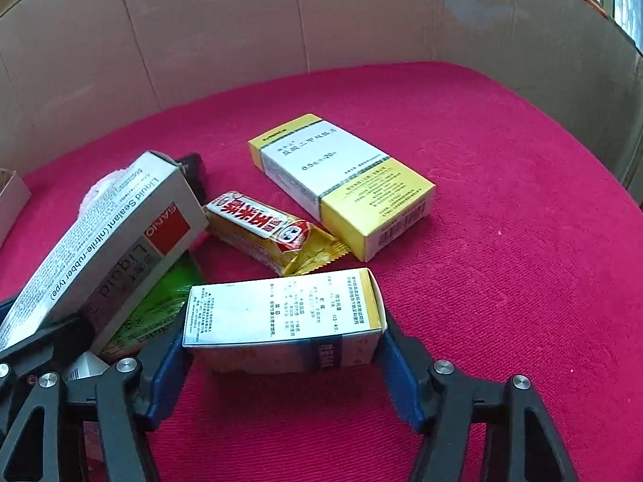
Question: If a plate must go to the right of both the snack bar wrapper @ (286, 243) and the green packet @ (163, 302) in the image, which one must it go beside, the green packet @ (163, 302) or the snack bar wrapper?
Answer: the snack bar wrapper

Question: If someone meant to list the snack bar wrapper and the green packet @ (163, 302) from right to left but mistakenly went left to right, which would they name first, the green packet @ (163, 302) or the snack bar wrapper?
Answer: the green packet

